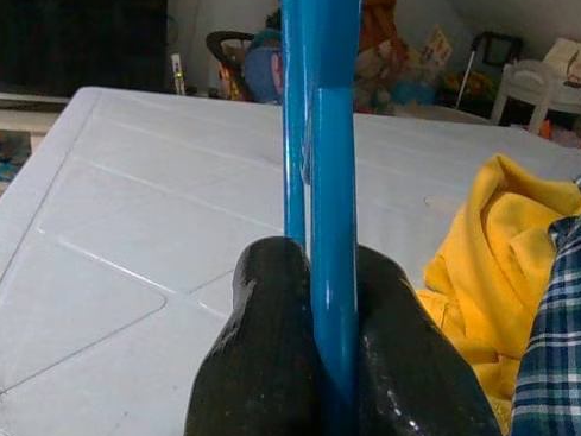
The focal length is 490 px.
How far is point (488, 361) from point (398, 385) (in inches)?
7.69

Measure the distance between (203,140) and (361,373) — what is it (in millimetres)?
517

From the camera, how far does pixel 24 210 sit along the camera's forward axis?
0.34 m

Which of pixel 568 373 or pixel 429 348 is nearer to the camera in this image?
pixel 429 348

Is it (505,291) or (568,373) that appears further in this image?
(505,291)

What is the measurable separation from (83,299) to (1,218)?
11.7 centimetres

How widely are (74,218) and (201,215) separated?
0.301ft

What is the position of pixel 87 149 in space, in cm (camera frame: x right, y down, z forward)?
(-20.2, -6.8, 47.7)

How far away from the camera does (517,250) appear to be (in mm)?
231

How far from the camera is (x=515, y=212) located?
0.26 metres

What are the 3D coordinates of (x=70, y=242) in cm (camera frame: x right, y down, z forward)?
(-14.3, 1.6, 31.1)

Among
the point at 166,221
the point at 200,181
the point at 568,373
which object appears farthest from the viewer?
the point at 200,181

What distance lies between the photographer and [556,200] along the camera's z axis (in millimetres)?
276

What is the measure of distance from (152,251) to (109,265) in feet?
0.10

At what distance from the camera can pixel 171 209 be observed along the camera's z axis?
0.38 m

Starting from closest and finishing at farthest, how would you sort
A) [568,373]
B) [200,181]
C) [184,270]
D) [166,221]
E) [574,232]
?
1. [568,373]
2. [574,232]
3. [184,270]
4. [166,221]
5. [200,181]

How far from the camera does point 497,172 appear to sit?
0.28 m

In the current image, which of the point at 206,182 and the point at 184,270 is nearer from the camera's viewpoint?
the point at 184,270

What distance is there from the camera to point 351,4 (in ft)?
0.23

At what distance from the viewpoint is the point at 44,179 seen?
0.39 meters

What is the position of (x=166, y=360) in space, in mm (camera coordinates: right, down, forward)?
(-59, 68, 228)

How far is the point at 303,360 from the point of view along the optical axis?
6.1 cm

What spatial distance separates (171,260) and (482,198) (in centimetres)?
19.1
